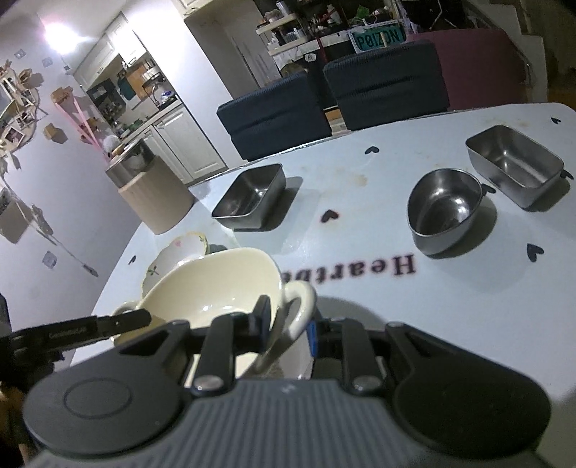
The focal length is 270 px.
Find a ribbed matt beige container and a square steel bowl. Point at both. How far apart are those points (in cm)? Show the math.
Ribbed matt beige container: at (158, 197), depth ≈ 54.9 cm
Square steel bowl: at (243, 202), depth ≈ 49.3 cm
Gap across the image ≈ 21.0 cm
Depth gap = 54.9 - 49.3 = 5.6 cm
Distance = sqrt(gap across the image^2 + depth gap^2) = sqrt(21.0^2 + 5.6^2) = 21.7 cm
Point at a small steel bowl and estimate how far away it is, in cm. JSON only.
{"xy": [445, 200], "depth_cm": 28.6}
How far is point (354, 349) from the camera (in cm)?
7.4
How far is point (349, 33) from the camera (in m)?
1.34
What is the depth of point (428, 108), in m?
0.70
